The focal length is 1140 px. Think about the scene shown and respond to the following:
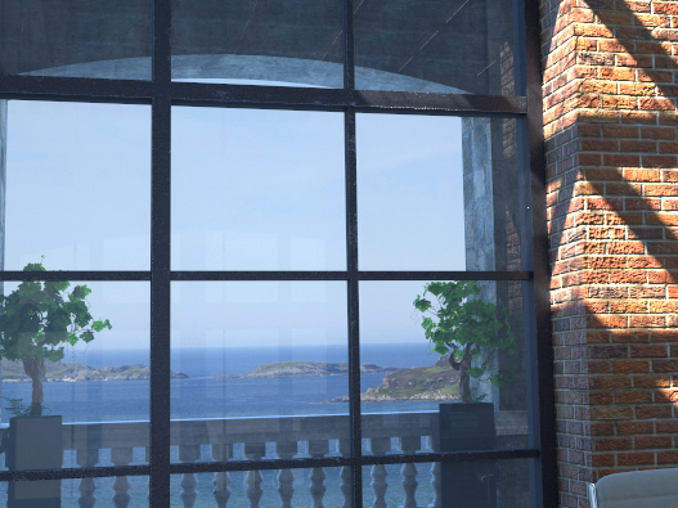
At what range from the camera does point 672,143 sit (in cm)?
511

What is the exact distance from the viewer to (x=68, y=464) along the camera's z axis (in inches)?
193

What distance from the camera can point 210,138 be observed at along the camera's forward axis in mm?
5176

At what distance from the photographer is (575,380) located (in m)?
5.05

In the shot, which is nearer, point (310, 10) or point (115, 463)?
point (115, 463)

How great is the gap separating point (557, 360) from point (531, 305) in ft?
0.96

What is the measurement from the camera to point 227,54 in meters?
5.23

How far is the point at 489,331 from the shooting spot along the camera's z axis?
5.35 metres

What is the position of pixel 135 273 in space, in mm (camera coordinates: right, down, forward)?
(-877, 82, 5005)

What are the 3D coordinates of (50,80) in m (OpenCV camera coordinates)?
(-1.24, -0.75, 5.00)

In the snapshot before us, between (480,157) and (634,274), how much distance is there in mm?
945

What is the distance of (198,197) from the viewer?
16.9ft

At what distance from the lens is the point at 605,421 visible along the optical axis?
193 inches

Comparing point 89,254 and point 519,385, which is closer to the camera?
point 89,254

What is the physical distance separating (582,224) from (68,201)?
2245 mm

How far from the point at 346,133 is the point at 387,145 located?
21 cm

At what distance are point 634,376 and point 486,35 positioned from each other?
5.88 feet

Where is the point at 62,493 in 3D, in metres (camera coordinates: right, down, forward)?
(-1.16, 1.00, 4.89)

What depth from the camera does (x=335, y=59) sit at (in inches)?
210

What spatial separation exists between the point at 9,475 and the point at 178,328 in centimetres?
91
